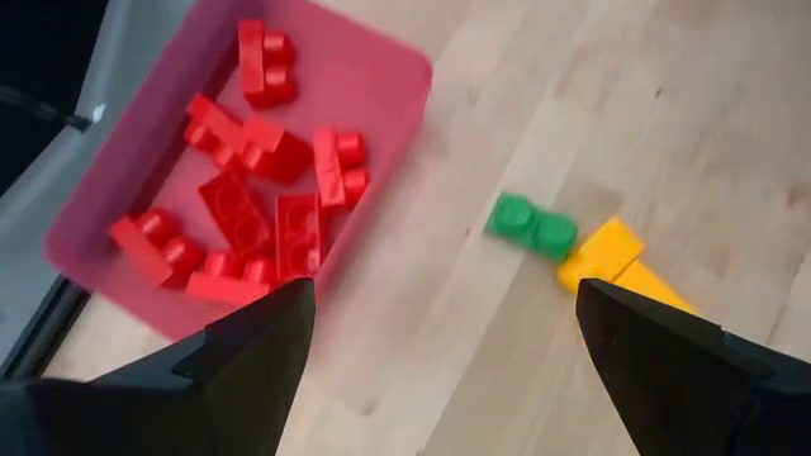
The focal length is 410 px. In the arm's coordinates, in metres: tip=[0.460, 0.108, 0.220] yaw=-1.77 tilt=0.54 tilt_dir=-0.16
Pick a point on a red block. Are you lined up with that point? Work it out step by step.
Red block: pixel (237, 214)
Where the gripper would land: (430, 310)
Offset right in the picture: about -0.146 m
Offset up in the picture: about 0.071 m
Picture right, in the arm's axes = (cos(yaw), sin(yaw)) = (cos(-1.77), sin(-1.77)) = (-0.198, -0.980)
Picture up, in the arm's axes = (-sin(yaw), cos(yaw)) = (0.980, -0.198)
Move = offset right * picture right + offset up * picture up = -0.146 * (-0.198, -0.980) + 0.071 * (0.980, -0.198) = (0.098, 0.129) m
Goal = tip + move = (0.460, 0.108) + (0.098, 0.129) = (0.558, 0.237) m
Length of the move = sqrt(0.098^2 + 0.129^2) = 0.162 m
Lined up (within 0.02 m)? 0.162 >= 0.02, so no
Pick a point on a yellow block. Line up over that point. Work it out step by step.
Yellow block: pixel (612, 247)
Where the gripper would land: (430, 310)
Offset right in the picture: about 0.131 m
Offset up in the picture: about 0.044 m
Picture right, in the arm's axes = (cos(yaw), sin(yaw)) = (cos(-1.77), sin(-1.77)) = (-0.198, -0.980)
Picture up, in the arm's axes = (-sin(yaw), cos(yaw)) = (0.980, -0.198)
Move = offset right * picture right + offset up * picture up = 0.131 * (-0.198, -0.980) + 0.044 * (0.980, -0.198) = (0.017, -0.137) m
Goal = tip + move = (0.460, 0.108) + (0.017, -0.137) = (0.477, -0.029) m
Length of the move = sqrt(0.017^2 + (-0.137)^2) = 0.138 m
Lined up already (within 0.02 m)? 0.138 >= 0.02, so no
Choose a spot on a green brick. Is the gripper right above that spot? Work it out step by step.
Green brick: pixel (541, 229)
Where the gripper would land: (430, 310)
Offset right in the picture: about 0.080 m
Offset up in the picture: about 0.056 m
Picture right, in the arm's axes = (cos(yaw), sin(yaw)) = (cos(-1.77), sin(-1.77)) = (-0.198, -0.980)
Picture up, in the arm's axes = (-sin(yaw), cos(yaw)) = (0.980, -0.198)
Move = offset right * picture right + offset up * picture up = 0.080 * (-0.198, -0.980) + 0.056 * (0.980, -0.198) = (0.039, -0.089) m
Goal = tip + move = (0.460, 0.108) + (0.039, -0.089) = (0.499, 0.019) m
Length of the move = sqrt(0.039^2 + (-0.089)^2) = 0.097 m
Lined up (within 0.02 m)? 0.097 >= 0.02, so no
